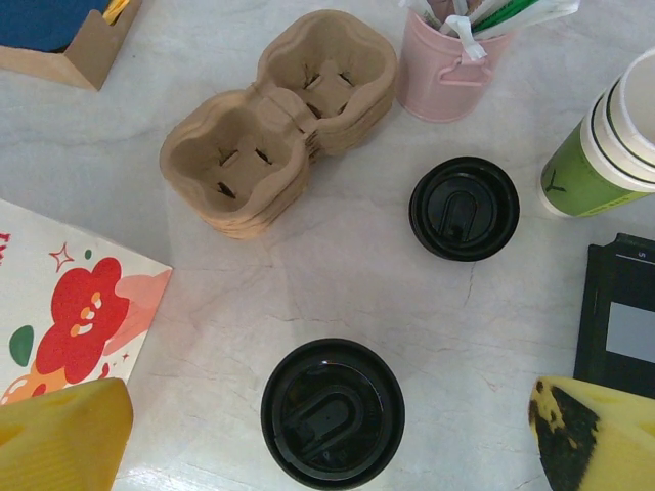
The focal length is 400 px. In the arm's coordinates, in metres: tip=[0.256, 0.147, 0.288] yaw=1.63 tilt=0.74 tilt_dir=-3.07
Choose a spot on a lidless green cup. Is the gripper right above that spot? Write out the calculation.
Lidless green cup: pixel (604, 143)
Going straight down, the gripper lands at: (333, 377)
Gap right in the picture: about 0.190 m
Gap up in the picture: about 0.152 m
Picture right, in the arm's axes = (cos(yaw), sin(yaw)) = (cos(1.63), sin(1.63)) = (-0.059, 0.998)
Picture up, in the arm's axes = (-sin(yaw), cos(yaw)) = (-0.998, -0.059)
Move = gap right * picture right + gap up * picture up = 0.190 * (-0.059, 0.998) + 0.152 * (-0.998, -0.059) = (-0.163, 0.181) m
Target = tip + move = (0.256, 0.147) + (-0.163, 0.181) = (0.093, 0.328) m
Distance to move = sqrt((-0.163)^2 + 0.181^2) = 0.244 m
Lined up (within 0.02 m)? 0.244 >= 0.02, so no
